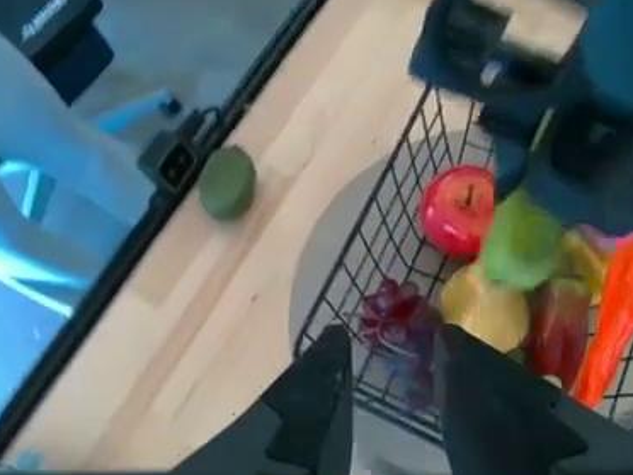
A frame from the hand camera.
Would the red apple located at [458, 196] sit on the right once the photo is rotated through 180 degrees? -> no
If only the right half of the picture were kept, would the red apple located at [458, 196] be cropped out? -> no
